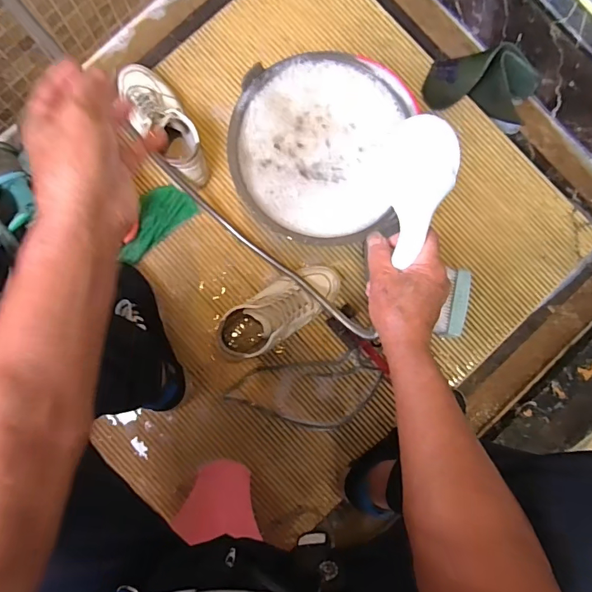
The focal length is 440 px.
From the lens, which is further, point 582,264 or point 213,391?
point 582,264

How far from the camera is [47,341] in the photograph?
280mm

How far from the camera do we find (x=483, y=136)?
855 millimetres

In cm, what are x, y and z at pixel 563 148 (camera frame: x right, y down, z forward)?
(50.6, -27.9, 87.1)

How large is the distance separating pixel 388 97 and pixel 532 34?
13.74 inches

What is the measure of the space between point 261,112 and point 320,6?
361mm

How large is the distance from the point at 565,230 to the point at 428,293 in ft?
1.864

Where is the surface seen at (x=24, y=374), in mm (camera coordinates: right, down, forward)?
(-170, 49, 268)

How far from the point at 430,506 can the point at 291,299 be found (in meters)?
0.422

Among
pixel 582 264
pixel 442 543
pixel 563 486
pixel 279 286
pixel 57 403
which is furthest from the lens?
pixel 582 264

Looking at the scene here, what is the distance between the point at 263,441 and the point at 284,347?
0.563ft

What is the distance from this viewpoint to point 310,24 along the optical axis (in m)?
0.863

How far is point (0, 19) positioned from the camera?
0.656 meters

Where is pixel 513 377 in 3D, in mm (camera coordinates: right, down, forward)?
(401, 154, 833)

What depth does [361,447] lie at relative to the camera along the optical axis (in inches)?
30.86

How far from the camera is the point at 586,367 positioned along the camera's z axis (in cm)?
80.4

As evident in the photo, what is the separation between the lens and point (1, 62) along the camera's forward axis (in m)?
0.715

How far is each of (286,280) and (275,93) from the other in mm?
290

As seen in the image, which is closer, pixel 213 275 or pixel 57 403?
pixel 57 403

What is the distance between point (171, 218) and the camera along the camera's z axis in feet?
2.632

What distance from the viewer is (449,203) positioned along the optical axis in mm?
857

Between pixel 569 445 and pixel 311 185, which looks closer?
pixel 311 185

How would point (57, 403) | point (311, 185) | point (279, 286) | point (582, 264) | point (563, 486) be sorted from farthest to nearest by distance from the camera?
point (582, 264)
point (279, 286)
point (311, 185)
point (563, 486)
point (57, 403)
